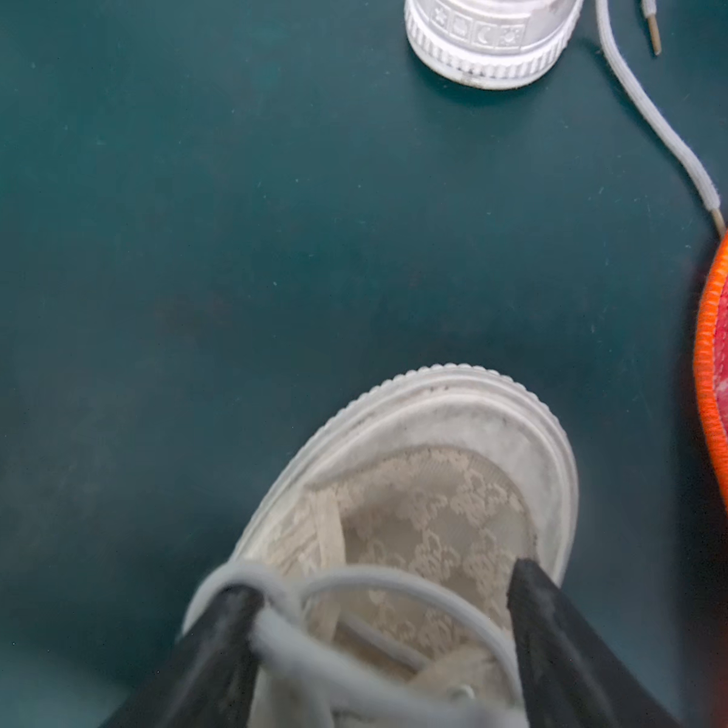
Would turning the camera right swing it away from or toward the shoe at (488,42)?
Toward
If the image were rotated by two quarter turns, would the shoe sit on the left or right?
Left
